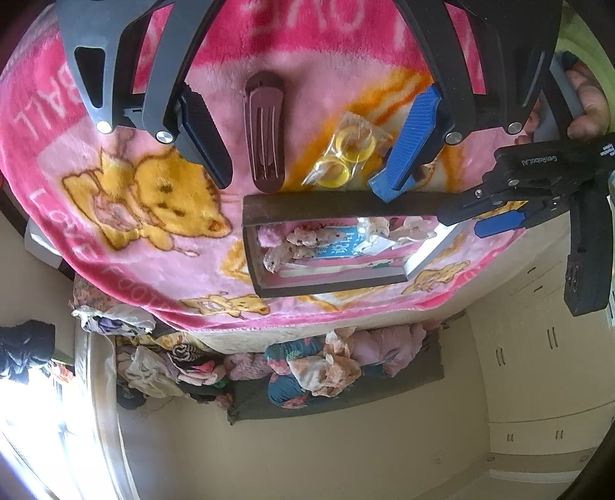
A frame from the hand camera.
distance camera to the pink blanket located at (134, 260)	299 mm.
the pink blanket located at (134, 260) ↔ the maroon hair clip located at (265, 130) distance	296 mm.
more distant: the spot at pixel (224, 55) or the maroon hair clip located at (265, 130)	The maroon hair clip located at (265, 130).
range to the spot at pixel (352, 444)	1706 mm.
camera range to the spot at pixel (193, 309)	528 mm.
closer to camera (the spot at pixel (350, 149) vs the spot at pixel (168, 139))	The spot at pixel (168, 139).
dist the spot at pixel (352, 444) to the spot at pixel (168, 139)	2618 mm.
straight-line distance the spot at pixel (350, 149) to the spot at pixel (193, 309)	527 mm.
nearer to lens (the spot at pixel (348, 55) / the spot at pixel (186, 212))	The spot at pixel (348, 55).
